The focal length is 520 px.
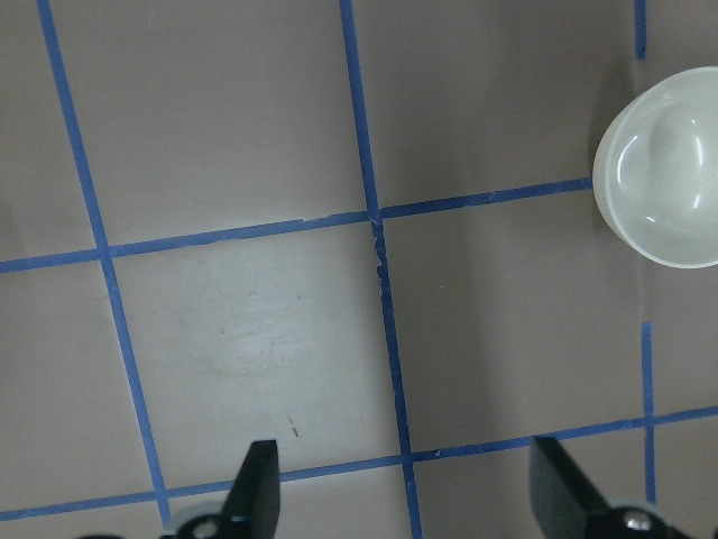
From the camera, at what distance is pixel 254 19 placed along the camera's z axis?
0.424 metres

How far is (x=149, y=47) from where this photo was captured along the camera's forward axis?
425 millimetres

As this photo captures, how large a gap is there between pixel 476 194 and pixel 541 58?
125 mm

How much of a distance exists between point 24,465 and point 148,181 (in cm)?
30.2

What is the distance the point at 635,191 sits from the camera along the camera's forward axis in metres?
0.462

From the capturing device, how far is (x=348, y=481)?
0.513m

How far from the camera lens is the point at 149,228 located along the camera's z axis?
0.456 m

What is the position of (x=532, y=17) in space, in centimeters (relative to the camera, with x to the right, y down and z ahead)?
(14.2, -21.2, 43.3)

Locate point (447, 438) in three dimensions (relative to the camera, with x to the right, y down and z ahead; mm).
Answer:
(83, 163, 508)

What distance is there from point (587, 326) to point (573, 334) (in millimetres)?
14

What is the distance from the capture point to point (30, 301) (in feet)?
1.523

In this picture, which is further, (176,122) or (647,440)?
(647,440)

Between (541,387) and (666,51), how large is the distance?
31.9cm

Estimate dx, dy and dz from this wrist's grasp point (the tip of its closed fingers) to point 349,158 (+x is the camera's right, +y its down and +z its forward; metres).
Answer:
(-0.023, -0.155, 0.290)

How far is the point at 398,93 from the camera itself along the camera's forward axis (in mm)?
441

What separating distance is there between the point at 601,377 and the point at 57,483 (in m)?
0.536

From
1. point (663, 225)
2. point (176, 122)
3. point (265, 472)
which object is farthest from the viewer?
point (663, 225)

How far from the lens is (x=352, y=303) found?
0.477 metres

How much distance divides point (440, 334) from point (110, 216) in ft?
1.026

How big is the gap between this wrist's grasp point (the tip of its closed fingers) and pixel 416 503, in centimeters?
40.4

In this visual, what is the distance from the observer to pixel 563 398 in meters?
0.505

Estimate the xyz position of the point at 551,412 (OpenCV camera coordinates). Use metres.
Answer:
(0.185, 0.137, 0.507)

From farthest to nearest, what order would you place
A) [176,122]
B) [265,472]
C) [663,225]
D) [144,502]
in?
[144,502] > [663,225] > [176,122] > [265,472]

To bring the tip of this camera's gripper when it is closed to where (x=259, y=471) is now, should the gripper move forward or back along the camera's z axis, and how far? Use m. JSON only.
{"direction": "back", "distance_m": 0.024}

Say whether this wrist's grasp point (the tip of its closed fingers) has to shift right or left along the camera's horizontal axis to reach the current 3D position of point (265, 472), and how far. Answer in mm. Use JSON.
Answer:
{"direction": "left", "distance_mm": 38}

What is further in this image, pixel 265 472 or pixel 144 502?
pixel 144 502

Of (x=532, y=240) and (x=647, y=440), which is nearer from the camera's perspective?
(x=532, y=240)
